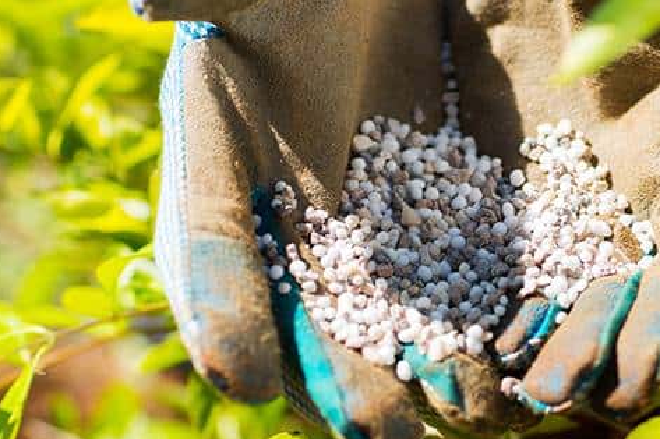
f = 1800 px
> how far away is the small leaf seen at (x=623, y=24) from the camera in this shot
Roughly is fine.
369 millimetres.
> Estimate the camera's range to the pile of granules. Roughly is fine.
552 millimetres.
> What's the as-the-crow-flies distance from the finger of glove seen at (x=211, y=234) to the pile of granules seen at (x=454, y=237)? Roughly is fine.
100 millimetres.
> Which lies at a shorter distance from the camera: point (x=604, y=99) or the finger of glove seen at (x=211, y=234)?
The finger of glove seen at (x=211, y=234).
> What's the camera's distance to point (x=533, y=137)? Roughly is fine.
587 millimetres.
